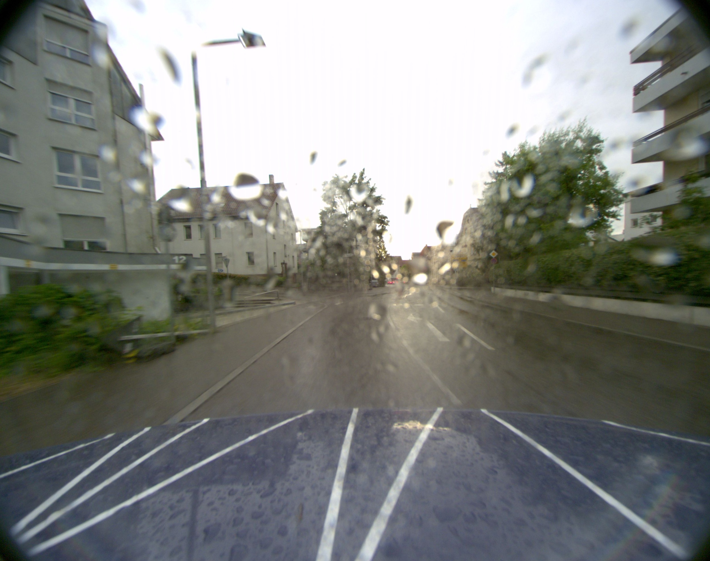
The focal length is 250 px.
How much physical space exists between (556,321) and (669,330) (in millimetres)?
2561

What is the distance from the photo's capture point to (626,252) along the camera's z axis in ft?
26.4

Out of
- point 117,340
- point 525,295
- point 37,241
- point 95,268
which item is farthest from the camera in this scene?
point 525,295

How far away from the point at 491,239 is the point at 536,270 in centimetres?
2129

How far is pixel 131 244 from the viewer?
44.6 ft

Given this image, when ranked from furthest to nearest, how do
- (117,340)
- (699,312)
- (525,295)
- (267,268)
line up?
(267,268), (525,295), (699,312), (117,340)

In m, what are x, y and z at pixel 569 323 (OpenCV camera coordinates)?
(7.29, 1.38, 8.52)

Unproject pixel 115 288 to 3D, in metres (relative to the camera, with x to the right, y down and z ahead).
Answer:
(-10.16, 0.23, 10.52)

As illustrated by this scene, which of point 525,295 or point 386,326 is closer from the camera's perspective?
point 386,326

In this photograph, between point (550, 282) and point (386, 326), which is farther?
point (550, 282)

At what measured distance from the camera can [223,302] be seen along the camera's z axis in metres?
17.5

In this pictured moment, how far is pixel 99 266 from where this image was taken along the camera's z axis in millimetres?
8989

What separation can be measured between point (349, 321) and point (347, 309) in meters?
3.92

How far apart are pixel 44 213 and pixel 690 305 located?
21732 millimetres

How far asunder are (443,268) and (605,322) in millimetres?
55890

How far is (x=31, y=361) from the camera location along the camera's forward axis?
4.56 meters

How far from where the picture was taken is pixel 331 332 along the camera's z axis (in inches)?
313

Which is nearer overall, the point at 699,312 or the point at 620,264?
the point at 699,312

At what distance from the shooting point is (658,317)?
7134 mm

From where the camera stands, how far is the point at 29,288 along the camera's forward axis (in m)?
9.17

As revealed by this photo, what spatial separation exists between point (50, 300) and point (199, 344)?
2.77 metres

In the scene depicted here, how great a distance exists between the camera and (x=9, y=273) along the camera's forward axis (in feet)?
19.3

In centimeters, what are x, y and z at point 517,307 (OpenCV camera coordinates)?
(835, 124, 1295)
